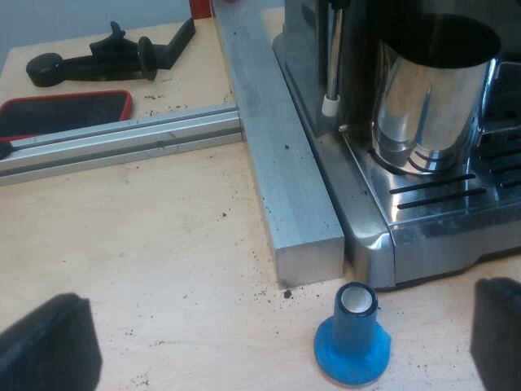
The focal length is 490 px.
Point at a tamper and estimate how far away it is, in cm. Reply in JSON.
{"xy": [352, 338], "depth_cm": 29.8}
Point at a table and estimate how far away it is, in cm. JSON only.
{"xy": [163, 244], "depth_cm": 41.4}
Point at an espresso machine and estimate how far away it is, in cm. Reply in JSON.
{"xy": [440, 244], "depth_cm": 34.0}
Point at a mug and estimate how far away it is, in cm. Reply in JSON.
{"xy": [431, 98], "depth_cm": 32.2}
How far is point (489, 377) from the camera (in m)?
0.112
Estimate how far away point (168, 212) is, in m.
0.438
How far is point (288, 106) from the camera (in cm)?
44.9
